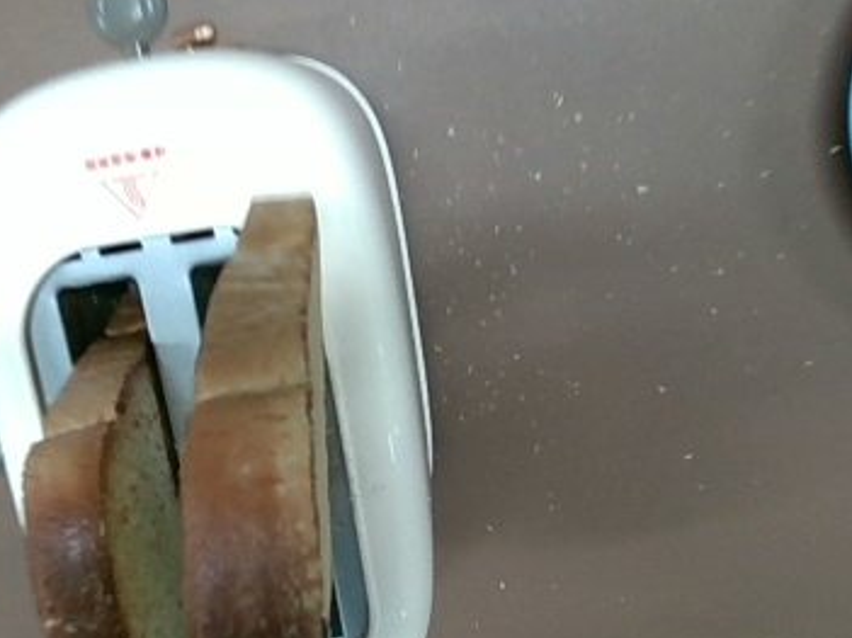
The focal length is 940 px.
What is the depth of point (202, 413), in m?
0.138
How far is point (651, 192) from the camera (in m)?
0.416
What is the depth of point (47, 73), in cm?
42.3
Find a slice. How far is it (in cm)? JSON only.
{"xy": [253, 454], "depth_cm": 12.8}
